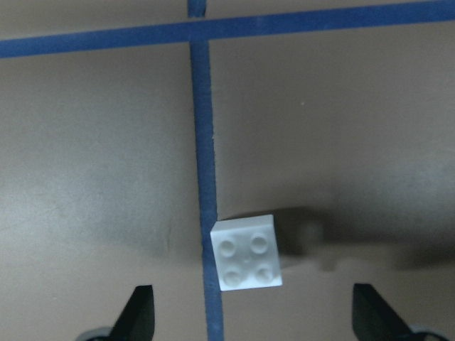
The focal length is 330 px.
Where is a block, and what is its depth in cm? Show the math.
Position in the image: (244, 243)
Edge pixels: (240, 219), (250, 288)
Size in pixels = sqrt((250 - 240)^2 + (288 - 219)^2) = 70 px
Physical size ≈ 3.5 cm
Distance from the camera = focal length * physical size / size in pixels = 330 * 3.5 / 70 = 16.5 cm
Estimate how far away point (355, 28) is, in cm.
16.2
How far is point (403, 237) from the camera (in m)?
0.173
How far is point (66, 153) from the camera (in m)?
0.194
